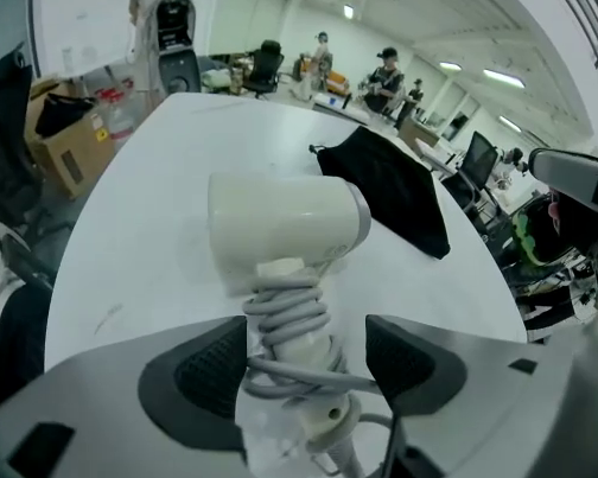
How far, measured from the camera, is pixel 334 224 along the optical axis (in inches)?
4.57

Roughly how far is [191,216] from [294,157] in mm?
178

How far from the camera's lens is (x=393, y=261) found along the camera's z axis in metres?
0.203

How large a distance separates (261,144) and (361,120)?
5.841ft

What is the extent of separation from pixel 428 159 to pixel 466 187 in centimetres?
74.1

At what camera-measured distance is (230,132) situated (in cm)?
25.7

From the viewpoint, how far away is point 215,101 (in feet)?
1.007

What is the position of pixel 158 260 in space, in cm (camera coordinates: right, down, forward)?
(-12.0, 2.0, 13.2)

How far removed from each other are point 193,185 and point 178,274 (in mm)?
104

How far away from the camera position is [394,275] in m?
0.192

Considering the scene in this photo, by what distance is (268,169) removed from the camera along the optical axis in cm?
23.2

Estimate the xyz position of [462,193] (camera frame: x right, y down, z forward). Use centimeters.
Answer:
(139.9, -37.3, 116.6)

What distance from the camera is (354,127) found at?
436 mm

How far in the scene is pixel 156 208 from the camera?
15.4 cm

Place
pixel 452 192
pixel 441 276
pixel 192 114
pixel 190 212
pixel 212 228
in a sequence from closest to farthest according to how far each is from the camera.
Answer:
pixel 212 228, pixel 190 212, pixel 441 276, pixel 192 114, pixel 452 192

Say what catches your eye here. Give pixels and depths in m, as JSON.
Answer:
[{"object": "dryer", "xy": [290, 225], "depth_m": 0.106}]

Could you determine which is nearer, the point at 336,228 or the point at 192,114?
the point at 336,228

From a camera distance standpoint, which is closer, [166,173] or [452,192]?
[166,173]
